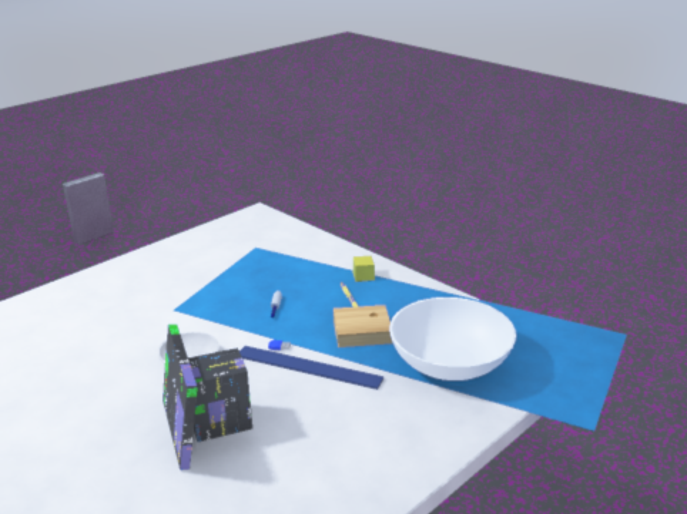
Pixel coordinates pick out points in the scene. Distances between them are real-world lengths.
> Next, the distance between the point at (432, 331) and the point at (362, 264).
20.0 cm
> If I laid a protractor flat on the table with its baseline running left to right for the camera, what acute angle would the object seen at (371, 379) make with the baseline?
22°
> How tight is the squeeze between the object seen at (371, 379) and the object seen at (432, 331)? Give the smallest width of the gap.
3.6 cm
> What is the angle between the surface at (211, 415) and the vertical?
0°
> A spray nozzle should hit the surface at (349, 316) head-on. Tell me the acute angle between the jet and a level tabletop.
90°
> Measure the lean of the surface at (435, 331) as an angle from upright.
52°
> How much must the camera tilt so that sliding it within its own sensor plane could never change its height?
62°
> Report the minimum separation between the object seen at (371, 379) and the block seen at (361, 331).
4.7 cm
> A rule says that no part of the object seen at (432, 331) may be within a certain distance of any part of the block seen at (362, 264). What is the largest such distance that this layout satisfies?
16.5 cm
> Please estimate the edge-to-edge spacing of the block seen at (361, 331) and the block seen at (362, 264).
11.2 cm
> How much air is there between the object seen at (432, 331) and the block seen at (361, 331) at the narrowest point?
1.6 cm
